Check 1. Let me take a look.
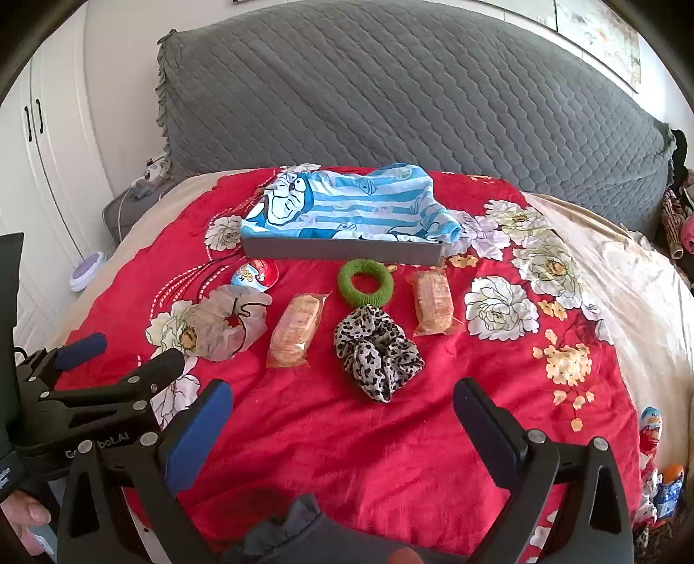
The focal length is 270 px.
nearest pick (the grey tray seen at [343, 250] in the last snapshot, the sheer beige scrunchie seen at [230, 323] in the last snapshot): The sheer beige scrunchie.
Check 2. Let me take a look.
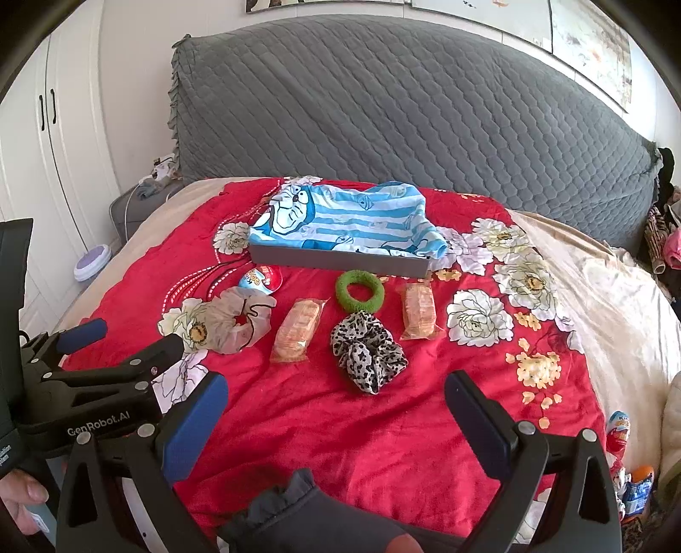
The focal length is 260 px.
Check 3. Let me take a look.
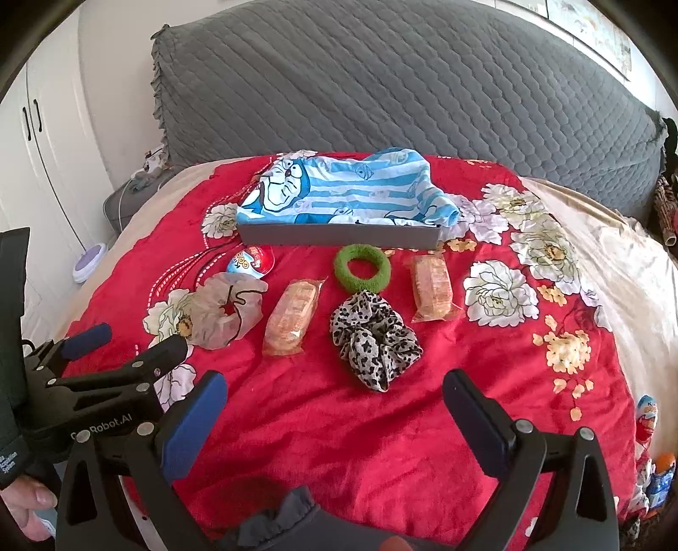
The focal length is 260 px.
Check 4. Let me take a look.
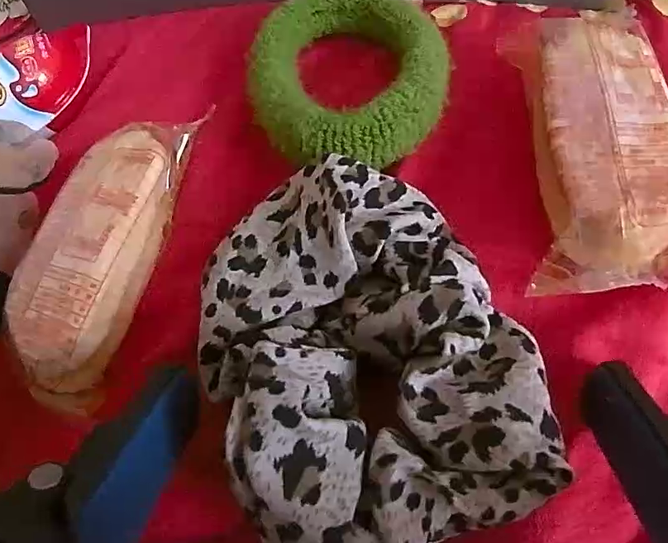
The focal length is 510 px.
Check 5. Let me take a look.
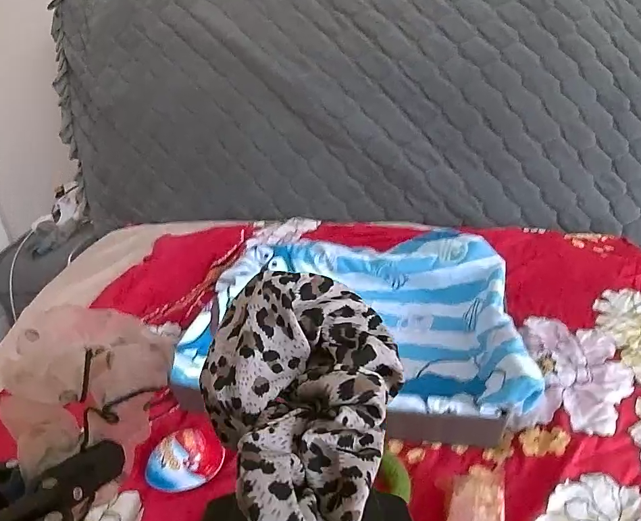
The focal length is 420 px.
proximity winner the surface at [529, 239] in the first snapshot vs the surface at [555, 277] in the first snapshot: The surface at [555, 277] in the first snapshot.
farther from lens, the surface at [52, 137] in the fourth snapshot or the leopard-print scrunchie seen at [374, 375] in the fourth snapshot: The surface at [52, 137] in the fourth snapshot.
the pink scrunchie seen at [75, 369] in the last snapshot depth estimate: 14.3cm.
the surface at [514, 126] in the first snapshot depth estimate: 53.0cm.
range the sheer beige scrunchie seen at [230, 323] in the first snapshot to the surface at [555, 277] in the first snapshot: 46.2cm.
